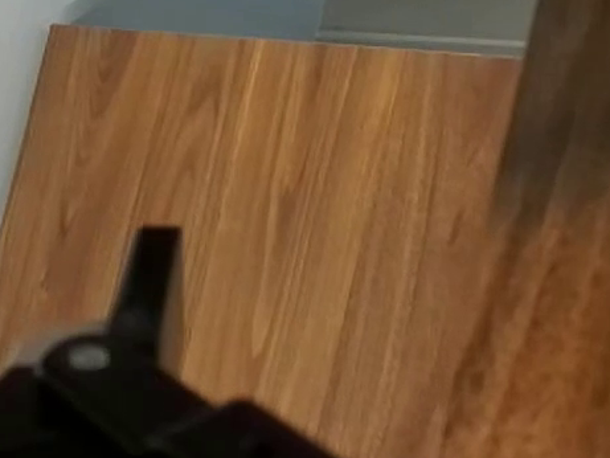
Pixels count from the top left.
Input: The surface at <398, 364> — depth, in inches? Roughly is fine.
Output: About 21 inches
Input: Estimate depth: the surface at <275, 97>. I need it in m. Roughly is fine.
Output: About 0.64 meters
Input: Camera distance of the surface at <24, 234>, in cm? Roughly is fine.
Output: About 83 centimeters
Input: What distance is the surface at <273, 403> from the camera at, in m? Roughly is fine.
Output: About 0.60 meters
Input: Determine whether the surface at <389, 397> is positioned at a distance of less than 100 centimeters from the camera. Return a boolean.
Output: True
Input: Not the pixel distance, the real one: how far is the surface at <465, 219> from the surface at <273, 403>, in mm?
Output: About 172 millimeters
